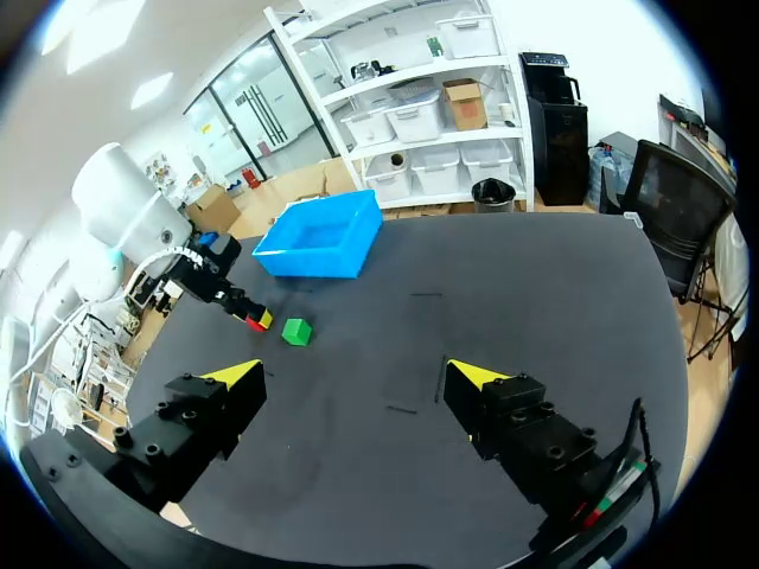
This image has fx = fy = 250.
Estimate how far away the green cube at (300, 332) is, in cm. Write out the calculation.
Real size ~ 4.7 cm
Opposite edges: (281, 332), (312, 332)
Size in pixels = 312 - 281 = 31 px
Distance from the camera = focal length * real size / size in pixels = 250 * 4.7 / 31 = 37.9 cm
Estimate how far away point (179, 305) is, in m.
0.63
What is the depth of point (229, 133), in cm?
325.3
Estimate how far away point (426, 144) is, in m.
1.22
